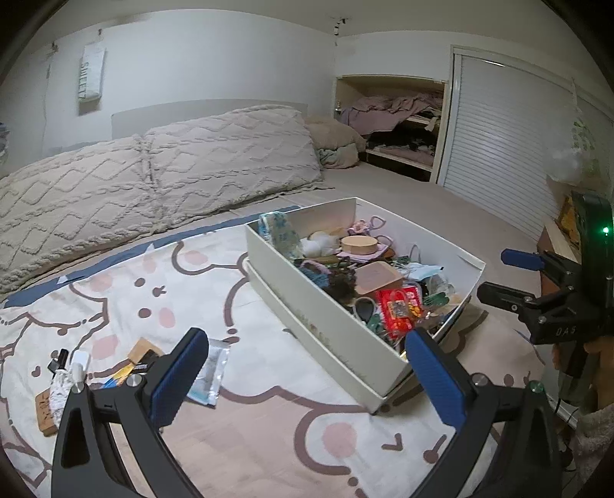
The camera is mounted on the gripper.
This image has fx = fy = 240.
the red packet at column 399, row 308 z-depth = 10.7 inches.
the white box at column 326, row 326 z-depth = 9.9 inches.
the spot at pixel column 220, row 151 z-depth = 27.9 inches.
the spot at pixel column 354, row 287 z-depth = 12.2 inches.
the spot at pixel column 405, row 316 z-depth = 10.4 inches.
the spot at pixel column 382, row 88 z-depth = 49.2 inches.
